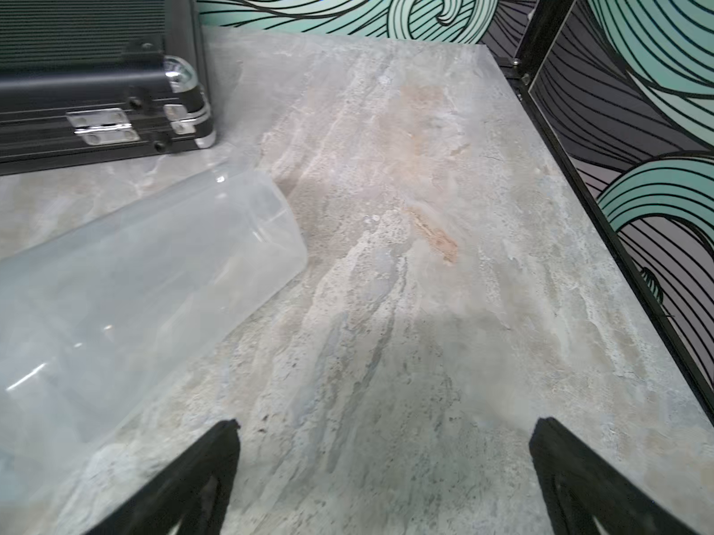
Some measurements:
Compute the depth of the closed black briefcase located at column 60, row 78 in camera coordinates. Round it.
21 centimetres.
What's the camera's distance to the point at column 412, row 57? Round it.
38 centimetres.
Could you estimate how far the point at column 505, row 508 is from the camera? Round it.
16 centimetres.
How far is the point at column 478, row 421 from where the picture was taken? Round it.
18 centimetres.
